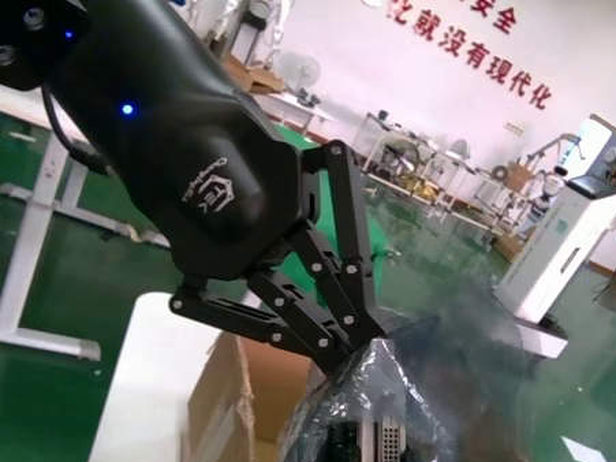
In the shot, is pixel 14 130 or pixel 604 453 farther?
pixel 14 130

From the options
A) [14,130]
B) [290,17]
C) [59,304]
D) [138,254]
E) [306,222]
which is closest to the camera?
[306,222]

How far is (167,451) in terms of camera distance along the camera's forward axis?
0.559m

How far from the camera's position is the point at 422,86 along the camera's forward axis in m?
6.056

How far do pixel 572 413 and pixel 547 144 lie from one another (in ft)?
14.099

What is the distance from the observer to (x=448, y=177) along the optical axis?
6156mm

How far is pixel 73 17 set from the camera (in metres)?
0.233

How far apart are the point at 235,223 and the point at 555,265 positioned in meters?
3.126

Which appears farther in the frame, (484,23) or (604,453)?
(484,23)

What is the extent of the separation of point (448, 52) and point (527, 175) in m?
1.658

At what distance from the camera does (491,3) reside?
585.6 centimetres

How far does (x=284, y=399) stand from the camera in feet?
1.973

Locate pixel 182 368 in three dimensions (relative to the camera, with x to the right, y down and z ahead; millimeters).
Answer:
(-160, 176, 691)

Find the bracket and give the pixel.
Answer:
(389, 444)

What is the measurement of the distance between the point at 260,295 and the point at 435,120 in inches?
246.30

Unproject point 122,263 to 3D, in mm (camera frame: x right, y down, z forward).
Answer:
(-765, 136, 2276)

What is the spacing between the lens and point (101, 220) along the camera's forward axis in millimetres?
2482

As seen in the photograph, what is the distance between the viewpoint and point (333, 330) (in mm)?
244
